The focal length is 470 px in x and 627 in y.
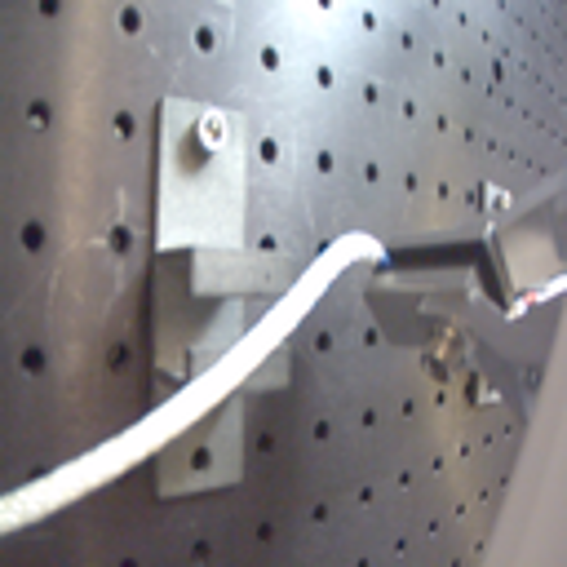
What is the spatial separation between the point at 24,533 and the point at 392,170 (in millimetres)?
166

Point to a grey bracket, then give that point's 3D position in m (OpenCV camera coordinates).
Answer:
[205,267], at (-0.019, -0.003, 0.109)

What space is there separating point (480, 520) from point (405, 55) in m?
0.195

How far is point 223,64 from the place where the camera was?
0.465 feet

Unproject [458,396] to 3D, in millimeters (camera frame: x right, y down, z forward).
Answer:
(86, 41, 221)

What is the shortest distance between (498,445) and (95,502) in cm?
22.4

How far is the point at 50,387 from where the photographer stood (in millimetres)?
112

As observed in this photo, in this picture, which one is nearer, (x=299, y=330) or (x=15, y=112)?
(x=15, y=112)

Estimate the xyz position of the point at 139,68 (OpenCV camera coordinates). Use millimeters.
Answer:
(-43, -48, 125)

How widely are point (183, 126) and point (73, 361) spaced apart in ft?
0.194

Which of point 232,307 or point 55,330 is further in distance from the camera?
point 232,307

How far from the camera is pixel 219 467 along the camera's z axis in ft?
0.455

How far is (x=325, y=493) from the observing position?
16.9 cm

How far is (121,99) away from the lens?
122mm

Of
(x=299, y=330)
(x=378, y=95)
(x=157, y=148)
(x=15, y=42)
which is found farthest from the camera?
(x=378, y=95)

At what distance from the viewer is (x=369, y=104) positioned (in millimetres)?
182

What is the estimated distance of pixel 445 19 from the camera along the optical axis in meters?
0.216

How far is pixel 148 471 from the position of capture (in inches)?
5.08
